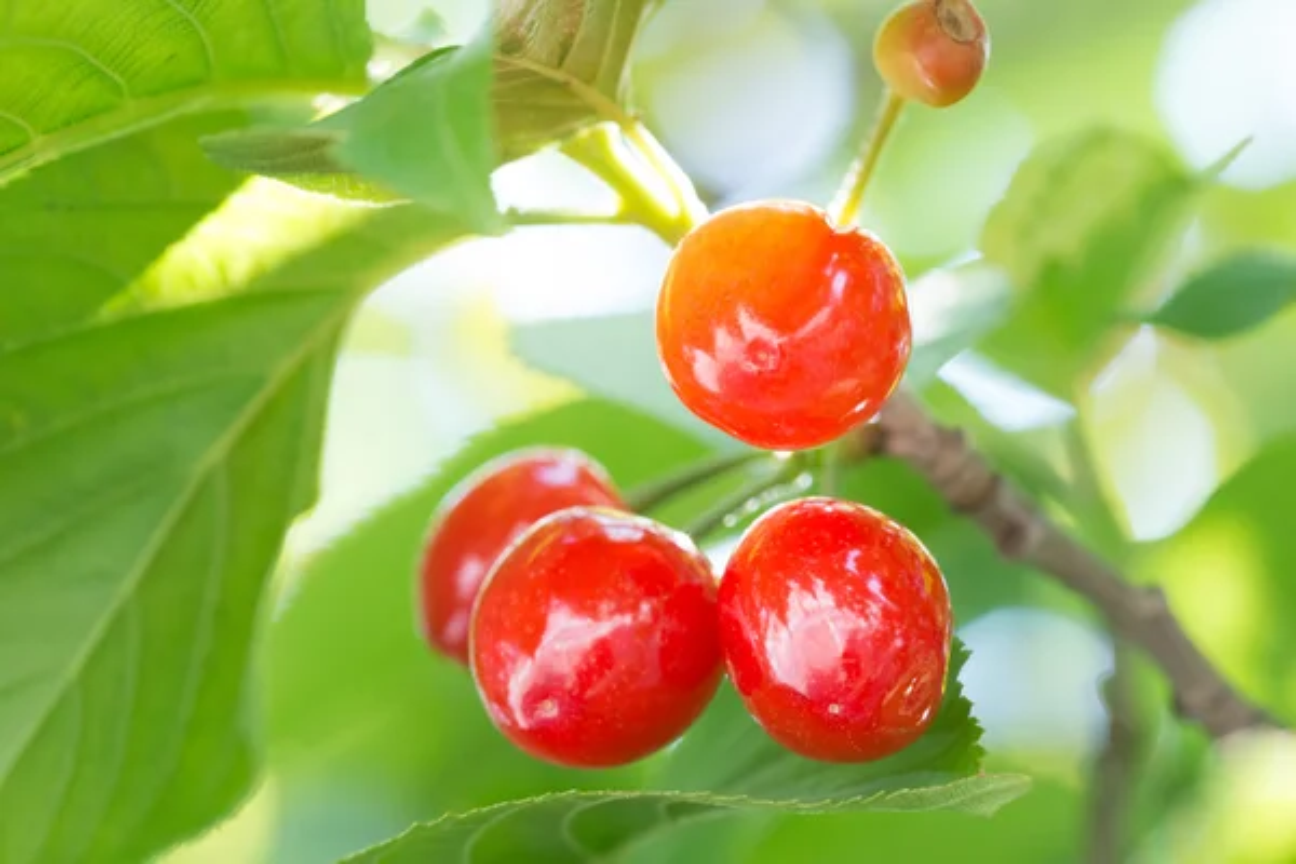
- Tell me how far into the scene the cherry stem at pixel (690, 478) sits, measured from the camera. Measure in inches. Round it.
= 9
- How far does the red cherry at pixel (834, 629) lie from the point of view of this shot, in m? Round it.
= 0.20
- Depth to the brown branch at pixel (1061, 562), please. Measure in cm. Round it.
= 25
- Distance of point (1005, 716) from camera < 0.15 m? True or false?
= false
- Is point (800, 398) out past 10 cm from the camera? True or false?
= true
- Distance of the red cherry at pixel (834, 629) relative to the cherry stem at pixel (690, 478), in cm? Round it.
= 4
